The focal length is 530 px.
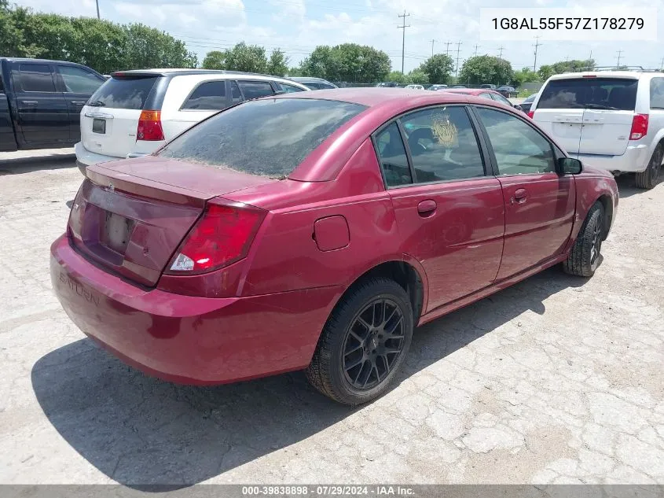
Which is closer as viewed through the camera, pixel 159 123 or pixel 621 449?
pixel 621 449

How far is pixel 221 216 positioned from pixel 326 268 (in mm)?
526

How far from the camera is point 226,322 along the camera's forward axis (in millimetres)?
2195

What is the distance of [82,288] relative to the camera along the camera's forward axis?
8.30 feet

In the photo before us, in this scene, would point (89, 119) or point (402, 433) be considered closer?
point (402, 433)

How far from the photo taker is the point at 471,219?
3227 millimetres

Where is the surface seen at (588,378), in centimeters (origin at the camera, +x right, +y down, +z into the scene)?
(154, 78, 321)

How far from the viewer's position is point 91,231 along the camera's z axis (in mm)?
2729

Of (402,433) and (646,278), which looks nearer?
(402,433)

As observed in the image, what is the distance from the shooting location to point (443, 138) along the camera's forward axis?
326 centimetres

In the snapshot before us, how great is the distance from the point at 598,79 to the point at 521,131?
5339 mm

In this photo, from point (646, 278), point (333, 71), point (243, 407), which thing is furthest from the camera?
point (333, 71)

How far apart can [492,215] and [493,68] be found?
83835mm

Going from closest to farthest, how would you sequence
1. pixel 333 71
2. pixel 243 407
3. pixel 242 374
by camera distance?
1. pixel 242 374
2. pixel 243 407
3. pixel 333 71

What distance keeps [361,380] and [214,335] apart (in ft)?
3.14

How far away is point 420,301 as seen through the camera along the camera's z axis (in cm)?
312

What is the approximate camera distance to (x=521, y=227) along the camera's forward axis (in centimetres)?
367

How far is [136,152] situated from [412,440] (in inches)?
199

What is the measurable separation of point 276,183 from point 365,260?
56cm

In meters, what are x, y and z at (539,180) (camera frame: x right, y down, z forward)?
(1.49, -0.49, 3.83)

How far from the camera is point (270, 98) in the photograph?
3572mm

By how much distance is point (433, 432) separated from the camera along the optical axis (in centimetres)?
269

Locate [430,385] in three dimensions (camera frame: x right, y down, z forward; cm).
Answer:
(57, 79, 310)
